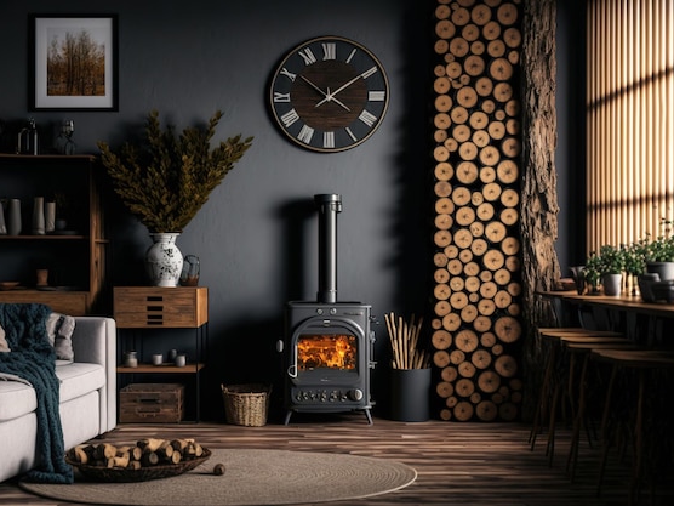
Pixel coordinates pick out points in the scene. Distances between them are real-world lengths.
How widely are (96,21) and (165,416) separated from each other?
2.69 m

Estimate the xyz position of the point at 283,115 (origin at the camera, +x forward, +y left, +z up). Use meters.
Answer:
(6.12, 0.37, 0.93)

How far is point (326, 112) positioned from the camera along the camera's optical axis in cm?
614

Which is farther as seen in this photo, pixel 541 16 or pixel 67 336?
pixel 541 16

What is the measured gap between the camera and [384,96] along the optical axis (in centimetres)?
614

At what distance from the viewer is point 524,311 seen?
5871mm

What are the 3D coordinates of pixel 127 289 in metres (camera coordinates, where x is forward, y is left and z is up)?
(5.62, 1.31, -0.23)

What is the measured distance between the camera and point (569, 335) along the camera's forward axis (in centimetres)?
470

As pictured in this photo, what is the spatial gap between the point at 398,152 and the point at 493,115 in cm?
69

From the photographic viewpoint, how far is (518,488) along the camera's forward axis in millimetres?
4004

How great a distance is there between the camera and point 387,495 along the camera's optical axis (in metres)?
3.85

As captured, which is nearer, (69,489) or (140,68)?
(69,489)

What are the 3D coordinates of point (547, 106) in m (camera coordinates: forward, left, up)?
(5.92, -1.38, 0.96)

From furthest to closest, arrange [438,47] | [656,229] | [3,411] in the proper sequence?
1. [438,47]
2. [656,229]
3. [3,411]

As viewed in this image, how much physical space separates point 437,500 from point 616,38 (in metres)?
3.24

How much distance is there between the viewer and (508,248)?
5905mm

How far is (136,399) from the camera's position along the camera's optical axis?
5.68 meters

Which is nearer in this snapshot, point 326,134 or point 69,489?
point 69,489

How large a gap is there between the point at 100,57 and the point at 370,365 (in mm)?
2760

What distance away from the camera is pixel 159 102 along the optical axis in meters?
6.12

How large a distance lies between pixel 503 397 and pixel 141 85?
3197 mm

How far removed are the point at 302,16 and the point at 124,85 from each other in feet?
4.28

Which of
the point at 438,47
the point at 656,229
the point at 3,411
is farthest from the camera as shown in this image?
the point at 438,47
